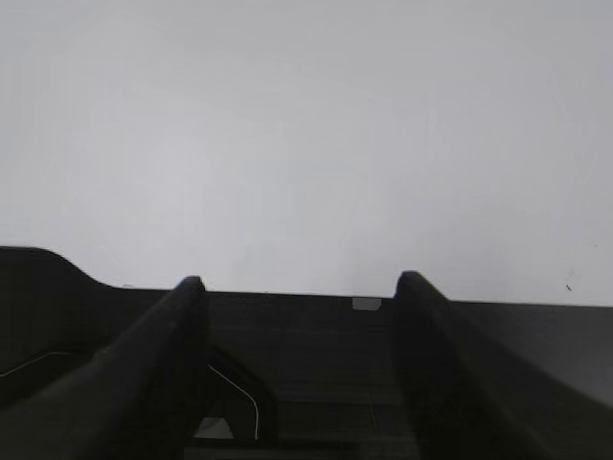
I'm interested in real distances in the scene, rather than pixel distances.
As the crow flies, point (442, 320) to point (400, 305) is two centimetres.
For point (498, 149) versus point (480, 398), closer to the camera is point (480, 398).
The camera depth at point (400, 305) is eleven centimetres.
